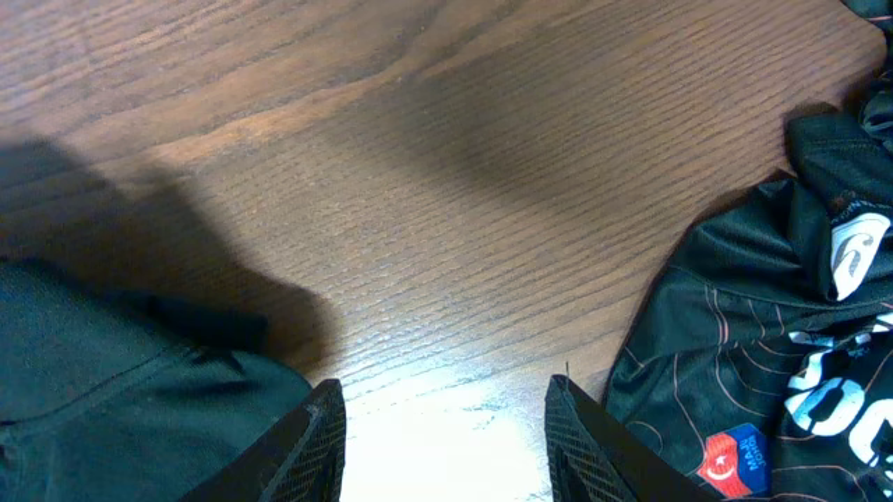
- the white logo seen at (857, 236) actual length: 3.2 cm
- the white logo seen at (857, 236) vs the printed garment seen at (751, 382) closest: The white logo
